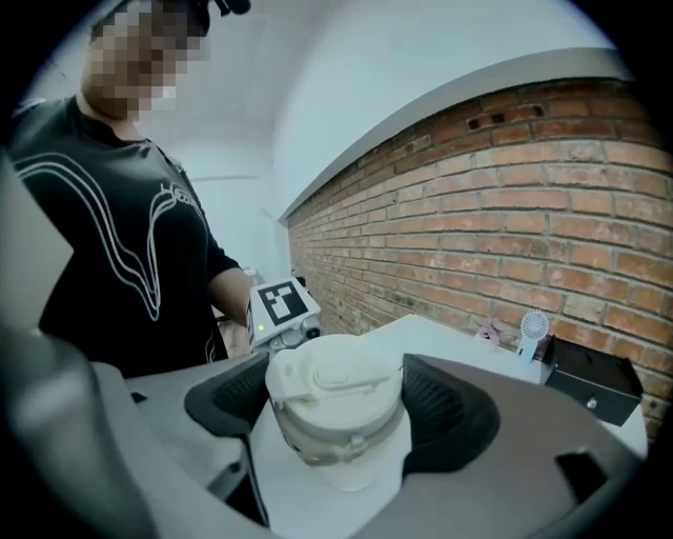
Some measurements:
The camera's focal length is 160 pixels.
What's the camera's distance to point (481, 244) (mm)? 339
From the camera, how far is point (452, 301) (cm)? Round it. 43
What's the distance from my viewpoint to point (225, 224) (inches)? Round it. 75
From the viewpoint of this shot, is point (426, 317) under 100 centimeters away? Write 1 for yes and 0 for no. 1
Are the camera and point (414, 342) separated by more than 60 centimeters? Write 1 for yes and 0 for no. 0
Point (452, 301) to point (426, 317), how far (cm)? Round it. 12
